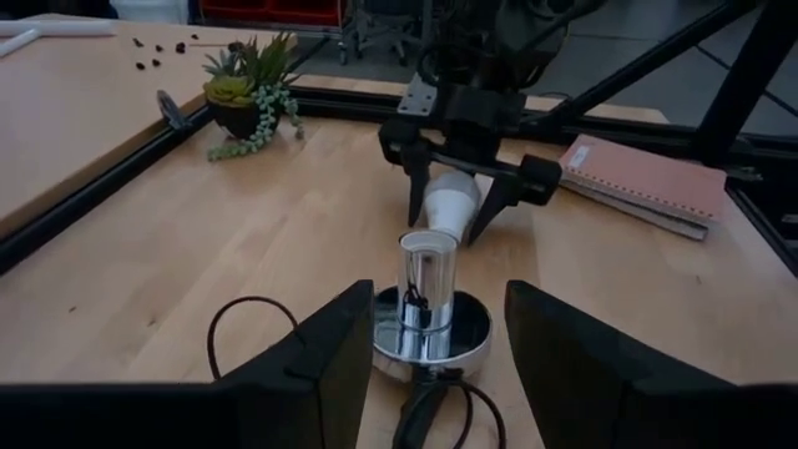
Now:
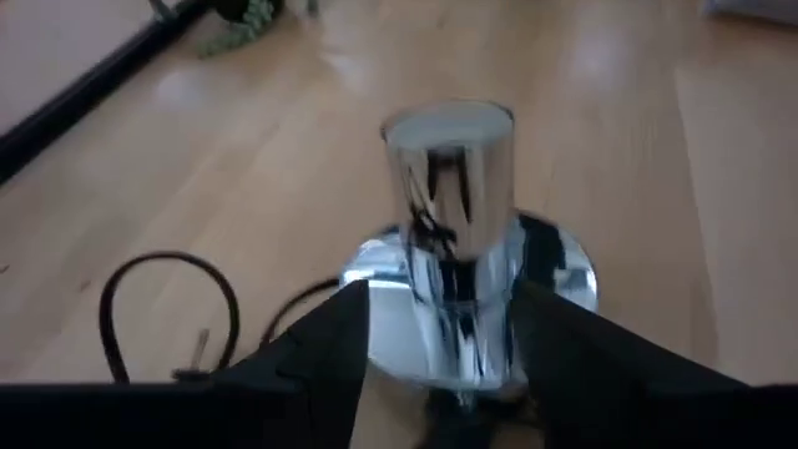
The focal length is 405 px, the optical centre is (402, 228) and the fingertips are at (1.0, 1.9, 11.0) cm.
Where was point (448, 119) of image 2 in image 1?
[429, 242]
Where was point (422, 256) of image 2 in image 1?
[410, 306]
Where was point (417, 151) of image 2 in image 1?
[415, 252]
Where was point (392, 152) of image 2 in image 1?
[402, 251]
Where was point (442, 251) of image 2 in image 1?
[420, 305]
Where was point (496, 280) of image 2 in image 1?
[444, 319]
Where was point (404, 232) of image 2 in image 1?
[402, 295]
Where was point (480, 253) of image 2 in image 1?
[438, 306]
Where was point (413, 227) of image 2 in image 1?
[407, 293]
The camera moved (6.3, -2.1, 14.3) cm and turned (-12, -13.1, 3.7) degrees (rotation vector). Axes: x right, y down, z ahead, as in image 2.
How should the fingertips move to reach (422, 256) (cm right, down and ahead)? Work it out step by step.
In image 1: (410, 306)
Lens distortion: small
With the camera's turn undone = (410, 306) rotated by (12, 13.1, -3.7) degrees = (506, 217)
Disparity in x = 506 − 422 = 84 px
Pixels from centre = 506 − 402 = 104 px
Depth = (focal length × move right − pixels from centre × move ahead) / disparity = (405 × 6.3 − 104 × 14.3) / 84 = (2551.5 − 1487.2) / 84 = 1064.3 / 84 = 12.7 cm
Right of the camera = (x − centre x) × depth / focal length = (422 − 402) × 12.7 / 405 = 0.6 cm
Down from the camera = (y − centre y) × depth / focal length = (256 − 228) × 12.7 / 405 = 0.9 cm
Offset = (right, down, depth) − fingertips = (0.6, 0.9, 12.7) − (1.0, 1.9, 11.0) = (-0.4, -1.0, 1.7) cm
Between the fingers? no
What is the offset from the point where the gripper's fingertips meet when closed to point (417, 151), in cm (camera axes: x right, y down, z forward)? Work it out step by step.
In image 1: (415, 252)
Lens distortion: small
With the camera's turn undone = (415, 252) rotated by (12, 13.1, -3.7) degrees = (510, 162)
Disparity in x = 510 − 417 = 93 px
Pixels from centre = 510 − 402 = 108 px
Depth = (focal length × move right − pixels from centre × move ahead) / disparity = (405 × 6.3 − 108 × 14.3) / 93 = (2551.5 − 1544.4) / 93 = 1007.1 / 93 = 10.8 cm
Right of the camera = (x − centre x) × depth / focal length = (417 − 402) × 10.8 / 405 = 0.4 cm
Down from the camera = (y − centre y) × depth / focal length = (151 − 228) × 10.8 / 405 = -2.1 cm
Offset = (right, down, depth) − fingertips = (0.4, -2.1, 10.8) − (1.0, 1.9, 11.0) = (-0.6, -4.0, -0.2) cm
Between the fingers? no
